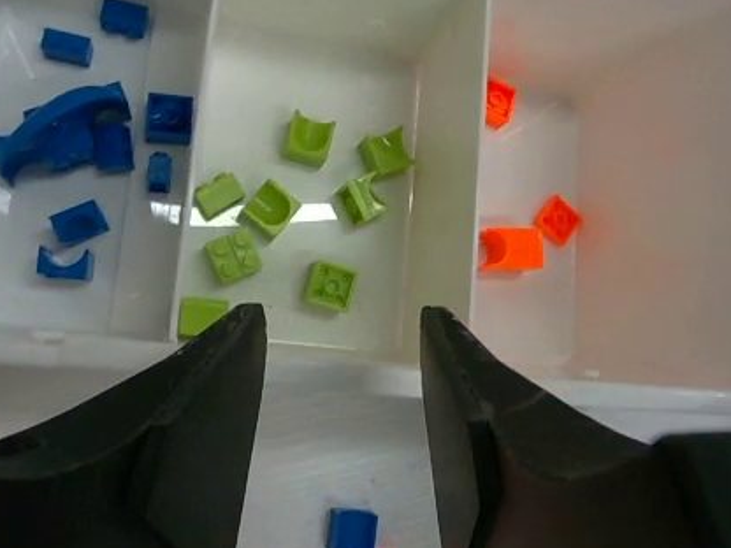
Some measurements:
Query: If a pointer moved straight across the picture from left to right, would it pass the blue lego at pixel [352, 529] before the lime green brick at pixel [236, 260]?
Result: no
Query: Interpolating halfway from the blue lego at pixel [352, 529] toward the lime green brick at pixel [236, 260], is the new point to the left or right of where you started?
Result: left
